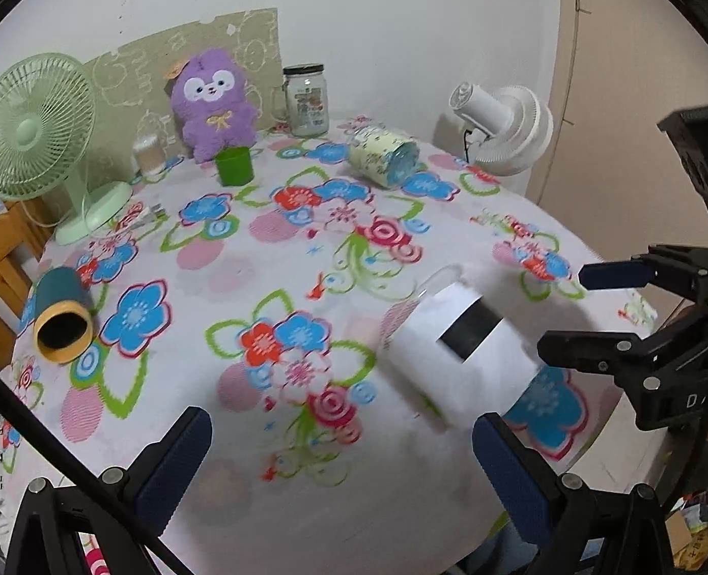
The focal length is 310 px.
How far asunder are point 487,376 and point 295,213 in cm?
27.0

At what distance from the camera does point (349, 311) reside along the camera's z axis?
9.49 inches

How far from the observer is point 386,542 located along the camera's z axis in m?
0.127

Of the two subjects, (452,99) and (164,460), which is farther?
(452,99)

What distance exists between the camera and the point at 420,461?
0.161 meters

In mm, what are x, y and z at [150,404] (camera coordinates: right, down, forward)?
(-149, 82, 182)

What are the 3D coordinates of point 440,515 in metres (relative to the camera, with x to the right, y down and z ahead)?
(0.050, 0.126, 0.137)

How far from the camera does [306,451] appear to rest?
0.544ft

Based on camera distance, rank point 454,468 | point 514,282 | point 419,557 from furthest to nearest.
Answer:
point 514,282
point 454,468
point 419,557

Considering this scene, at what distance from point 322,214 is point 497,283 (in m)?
0.192

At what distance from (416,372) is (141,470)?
0.445 feet

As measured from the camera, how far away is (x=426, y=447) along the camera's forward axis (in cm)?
16.7

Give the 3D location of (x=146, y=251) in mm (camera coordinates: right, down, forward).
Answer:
(-242, -49, 309)

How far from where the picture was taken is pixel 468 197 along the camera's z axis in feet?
1.208

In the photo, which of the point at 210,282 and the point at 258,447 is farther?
the point at 210,282

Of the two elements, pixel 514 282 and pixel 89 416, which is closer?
pixel 89 416

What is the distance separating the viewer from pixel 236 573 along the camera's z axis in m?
0.109

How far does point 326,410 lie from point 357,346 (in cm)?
5.3

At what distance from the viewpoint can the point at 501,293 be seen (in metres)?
0.254

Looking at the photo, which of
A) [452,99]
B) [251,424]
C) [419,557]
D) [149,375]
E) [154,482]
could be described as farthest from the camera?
[452,99]

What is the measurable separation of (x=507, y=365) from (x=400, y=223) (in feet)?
0.698

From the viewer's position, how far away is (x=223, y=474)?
6.02 inches

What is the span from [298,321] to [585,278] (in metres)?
0.226
